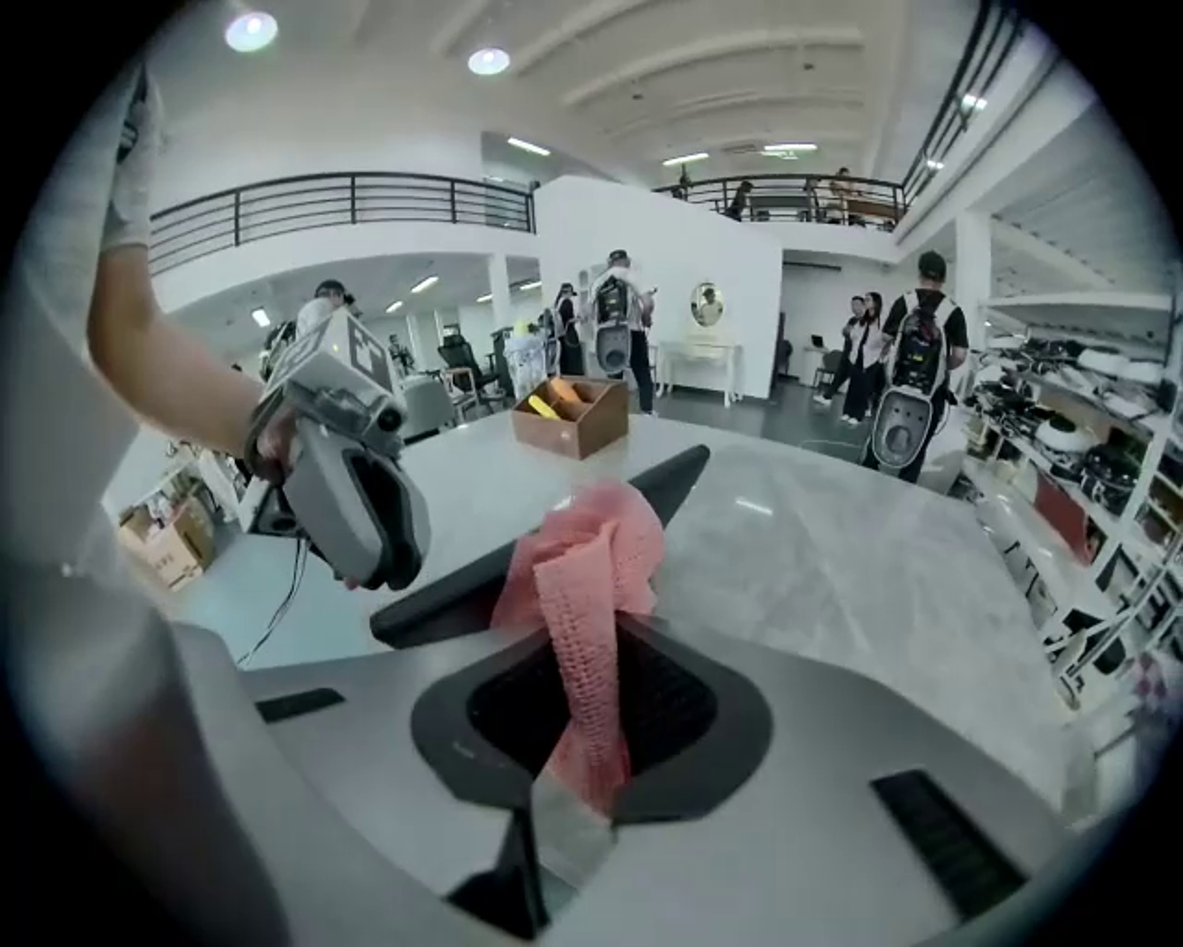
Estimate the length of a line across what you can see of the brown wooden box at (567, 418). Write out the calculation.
True size ≈ 24.0 cm
Edges: (512, 418), (627, 418)
Apparent size = 627 - 512 = 115 px
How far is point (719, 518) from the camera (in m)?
0.346
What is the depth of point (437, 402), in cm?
136.9
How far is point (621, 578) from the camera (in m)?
0.112
